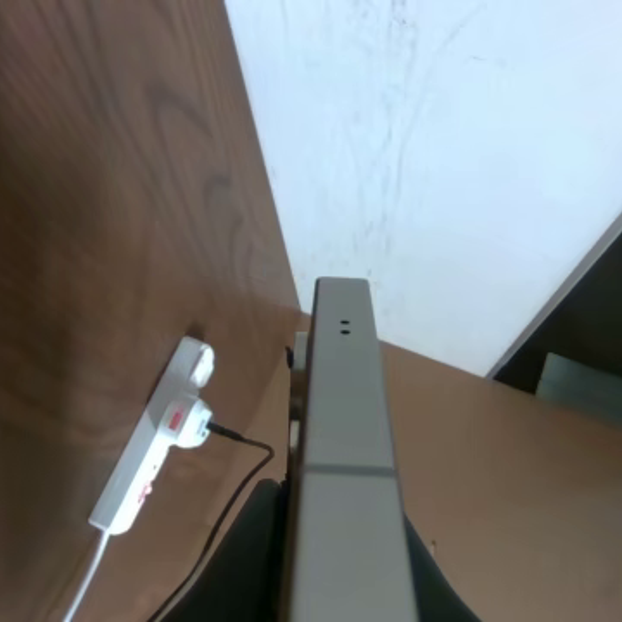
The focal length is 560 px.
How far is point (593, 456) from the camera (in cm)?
91.4
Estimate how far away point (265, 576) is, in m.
0.07
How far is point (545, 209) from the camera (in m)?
0.52
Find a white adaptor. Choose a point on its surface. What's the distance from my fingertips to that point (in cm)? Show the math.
Where the fingertips would meet: pixel (320, 510), depth ~ 9.5 cm
White adaptor: pixel (173, 422), depth ~ 54.7 cm
Ahead = object depth - fingertip depth = 54.7 - 9.5 = 45.2 cm
Right of the fingertips ~ -14.8 cm
Down from the fingertips ~ 7.4 cm
Straight-line distance = sqrt(ahead**2 + right**2 + down**2) = sqrt(45.2**2 + (-14.8)**2 + 7.4**2) = 48.1 cm
